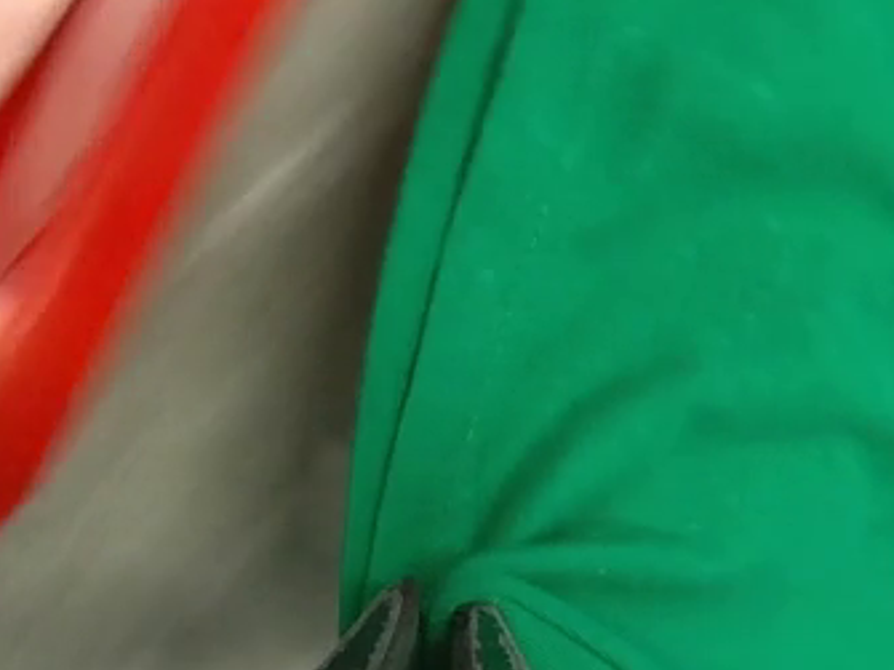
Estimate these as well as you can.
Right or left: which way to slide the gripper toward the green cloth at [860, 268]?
Pretty sure it's right.
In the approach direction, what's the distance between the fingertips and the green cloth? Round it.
17 centimetres.
